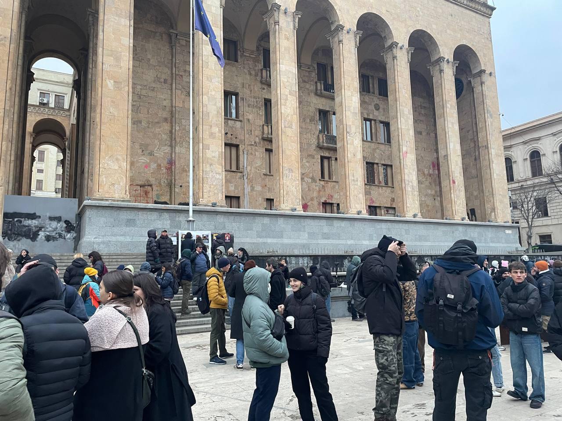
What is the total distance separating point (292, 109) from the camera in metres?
20.8

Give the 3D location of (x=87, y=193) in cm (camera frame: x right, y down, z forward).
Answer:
(-943, -82, 2022)

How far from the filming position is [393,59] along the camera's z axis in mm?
24859

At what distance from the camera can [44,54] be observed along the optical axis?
2695 centimetres

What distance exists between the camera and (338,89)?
890 inches

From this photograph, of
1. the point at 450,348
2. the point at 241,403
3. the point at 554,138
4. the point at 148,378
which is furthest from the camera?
the point at 554,138

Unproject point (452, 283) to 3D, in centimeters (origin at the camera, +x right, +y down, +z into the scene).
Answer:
(166, 70, 400)

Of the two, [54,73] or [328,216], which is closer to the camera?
[328,216]

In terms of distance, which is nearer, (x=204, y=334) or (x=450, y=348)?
(x=450, y=348)

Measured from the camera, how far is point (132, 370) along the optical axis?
3.05m

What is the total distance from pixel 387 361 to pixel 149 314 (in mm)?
2766

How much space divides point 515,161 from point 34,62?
4635 cm

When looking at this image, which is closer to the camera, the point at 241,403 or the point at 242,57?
the point at 241,403

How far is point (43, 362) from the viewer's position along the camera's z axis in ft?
8.11

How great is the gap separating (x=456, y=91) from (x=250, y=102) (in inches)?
656

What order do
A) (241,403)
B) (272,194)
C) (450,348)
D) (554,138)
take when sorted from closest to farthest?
(450,348) → (241,403) → (272,194) → (554,138)

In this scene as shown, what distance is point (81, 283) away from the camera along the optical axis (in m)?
7.98

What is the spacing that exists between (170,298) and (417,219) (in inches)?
692

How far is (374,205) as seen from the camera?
30125 millimetres

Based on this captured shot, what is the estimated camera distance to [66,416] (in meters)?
2.62

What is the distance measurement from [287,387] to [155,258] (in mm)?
7355

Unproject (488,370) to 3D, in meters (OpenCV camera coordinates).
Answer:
(1.96, 1.51, 3.92)

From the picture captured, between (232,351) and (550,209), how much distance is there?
144 ft
